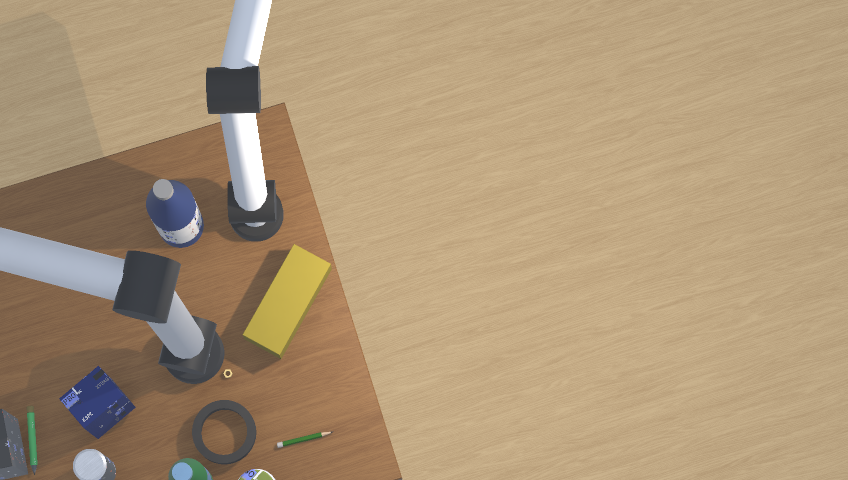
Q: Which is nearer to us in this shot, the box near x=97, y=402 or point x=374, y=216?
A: The box near x=97, y=402
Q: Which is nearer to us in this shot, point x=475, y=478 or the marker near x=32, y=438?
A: The marker near x=32, y=438
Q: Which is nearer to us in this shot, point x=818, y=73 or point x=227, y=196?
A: Point x=227, y=196
